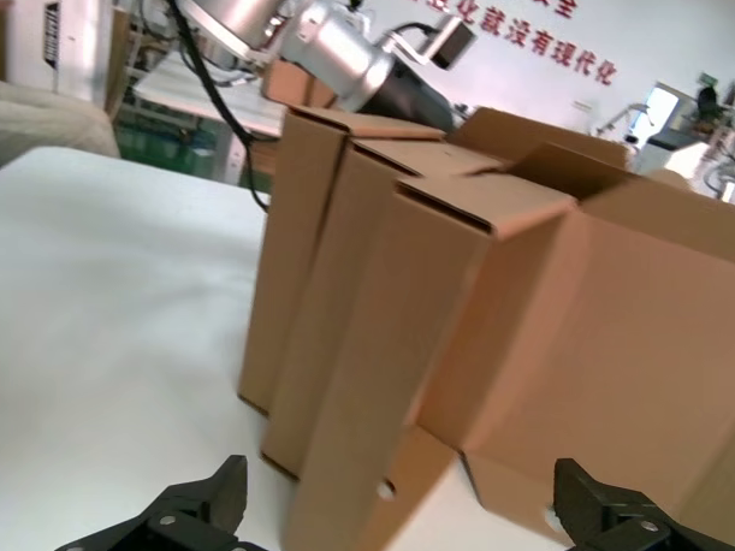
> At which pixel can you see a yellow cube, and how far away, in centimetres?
Yellow cube not found.
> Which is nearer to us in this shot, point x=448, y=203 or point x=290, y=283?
point x=448, y=203
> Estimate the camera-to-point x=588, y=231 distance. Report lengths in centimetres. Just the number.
34.4
